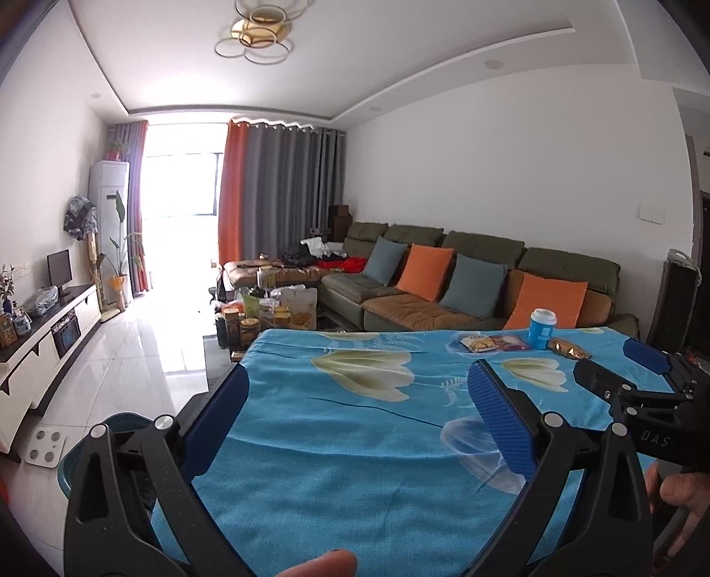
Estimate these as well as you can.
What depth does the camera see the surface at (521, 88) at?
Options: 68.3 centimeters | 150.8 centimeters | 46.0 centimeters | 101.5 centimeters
150.8 centimeters
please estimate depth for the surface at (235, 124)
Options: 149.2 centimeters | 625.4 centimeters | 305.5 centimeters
305.5 centimeters
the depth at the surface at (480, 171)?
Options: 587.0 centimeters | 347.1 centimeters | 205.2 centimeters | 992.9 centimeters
205.2 centimeters
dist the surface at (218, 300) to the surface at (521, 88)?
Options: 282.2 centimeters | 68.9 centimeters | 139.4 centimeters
282.2 centimeters
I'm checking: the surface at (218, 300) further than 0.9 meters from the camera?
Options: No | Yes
Yes
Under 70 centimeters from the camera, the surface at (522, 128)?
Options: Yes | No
No
